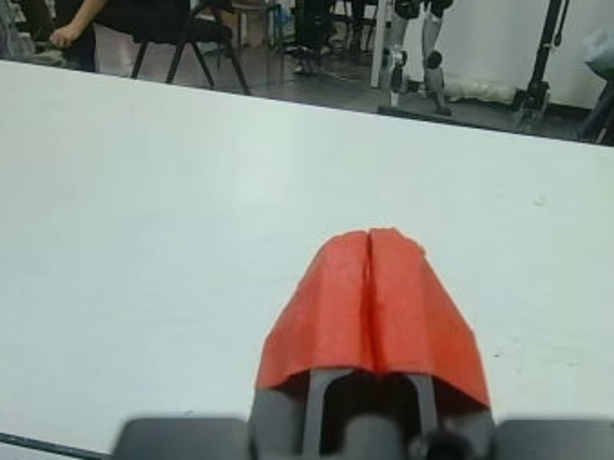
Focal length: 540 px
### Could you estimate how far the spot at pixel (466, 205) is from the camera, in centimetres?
Around 43.1 centimetres.

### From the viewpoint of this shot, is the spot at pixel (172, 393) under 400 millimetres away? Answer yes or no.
yes

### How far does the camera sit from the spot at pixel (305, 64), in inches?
It's roughly 181.2 inches from the lens.

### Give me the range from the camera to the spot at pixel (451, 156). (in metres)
0.538 metres from the camera.

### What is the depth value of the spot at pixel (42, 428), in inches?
Estimated at 8.7 inches.

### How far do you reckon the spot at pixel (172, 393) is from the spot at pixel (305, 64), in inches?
180.5 inches or so.

